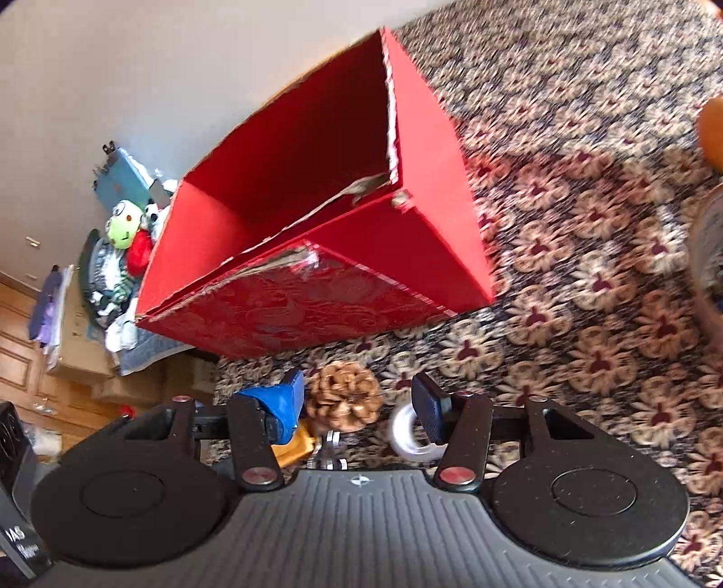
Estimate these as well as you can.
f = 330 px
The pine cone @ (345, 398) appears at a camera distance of 8.1 inches.
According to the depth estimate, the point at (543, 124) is 8.9 inches from the camera.
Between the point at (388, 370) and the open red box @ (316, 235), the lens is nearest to the open red box @ (316, 235).
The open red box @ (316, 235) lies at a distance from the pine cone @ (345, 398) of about 4.4 inches.
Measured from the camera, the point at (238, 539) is 1.5 inches away.
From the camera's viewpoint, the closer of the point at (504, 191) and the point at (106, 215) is the point at (504, 191).
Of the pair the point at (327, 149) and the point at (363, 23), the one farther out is the point at (363, 23).
